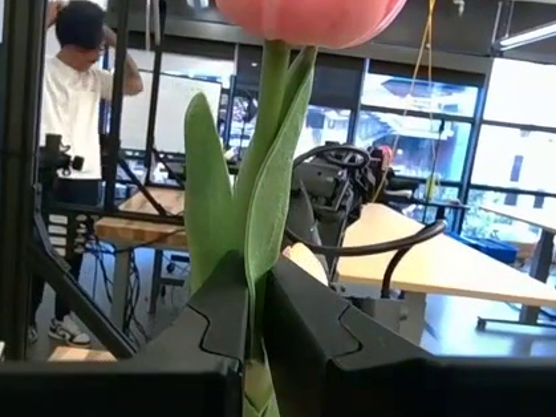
Input: Checking: how far is the spot at <39, 194> from the spot at <453, 284>, in centimeters?
Output: 129cm
Input: What depth does the camera see the spot at <39, 194> at, in centimeters?
Output: 47cm
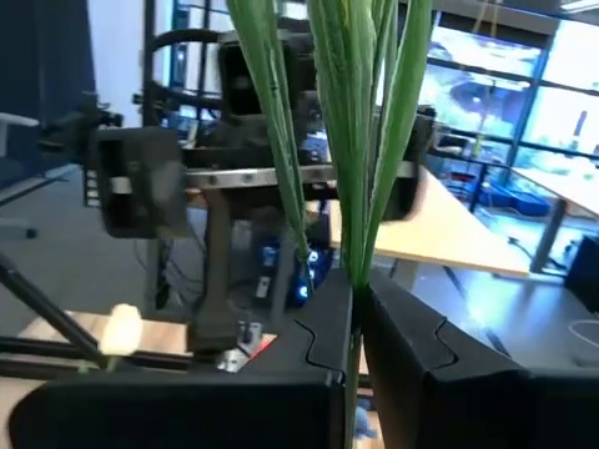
Input: Checking: how far is the spot at <38, 101> from the green stems at <358, 139>, in centimeters?
Output: 392cm
Input: What depth does the camera see the green stems at <358, 139> at, in centimeters?
Output: 10cm
